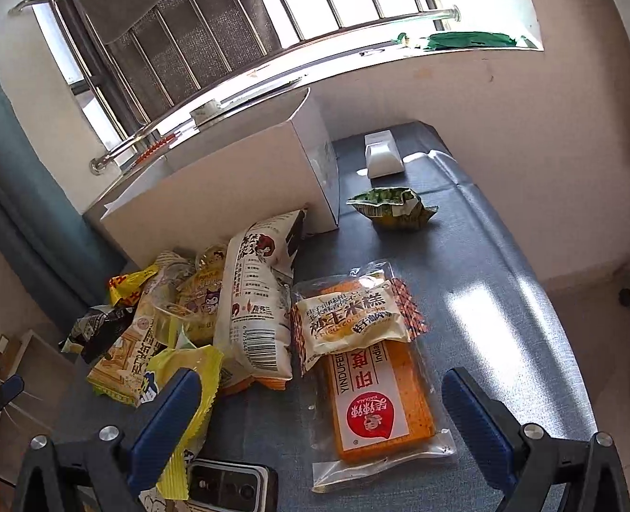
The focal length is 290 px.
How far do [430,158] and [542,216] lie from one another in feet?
1.519

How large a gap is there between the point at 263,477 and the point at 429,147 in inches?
16.19

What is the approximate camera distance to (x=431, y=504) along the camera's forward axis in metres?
0.097

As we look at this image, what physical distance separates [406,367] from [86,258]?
0.815 m

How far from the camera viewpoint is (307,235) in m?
0.302

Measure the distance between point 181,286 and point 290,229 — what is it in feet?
0.422

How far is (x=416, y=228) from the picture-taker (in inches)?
9.68

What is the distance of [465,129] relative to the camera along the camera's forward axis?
1.524ft

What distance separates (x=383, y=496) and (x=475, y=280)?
0.155m

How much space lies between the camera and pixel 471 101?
426 mm

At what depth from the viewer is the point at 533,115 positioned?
1.344ft

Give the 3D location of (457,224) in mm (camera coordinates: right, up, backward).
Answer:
(125, 30, -236)

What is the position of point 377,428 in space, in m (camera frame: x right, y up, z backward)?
(0.033, -0.089, -0.130)

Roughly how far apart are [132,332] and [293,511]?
19.8cm

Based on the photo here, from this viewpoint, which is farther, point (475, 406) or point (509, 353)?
point (509, 353)

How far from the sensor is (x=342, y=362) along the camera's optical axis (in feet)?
0.548

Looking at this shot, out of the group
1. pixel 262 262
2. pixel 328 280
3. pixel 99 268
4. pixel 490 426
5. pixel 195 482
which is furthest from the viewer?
pixel 99 268

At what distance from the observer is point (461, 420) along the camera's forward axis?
8.0 cm

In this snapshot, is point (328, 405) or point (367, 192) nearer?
point (328, 405)

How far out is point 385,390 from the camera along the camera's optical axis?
0.144 meters

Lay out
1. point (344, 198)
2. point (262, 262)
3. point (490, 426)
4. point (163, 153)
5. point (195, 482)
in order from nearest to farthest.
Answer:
point (490, 426) < point (195, 482) < point (262, 262) < point (344, 198) < point (163, 153)

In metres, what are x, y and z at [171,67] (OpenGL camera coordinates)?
(-0.498, 0.676, -0.777)
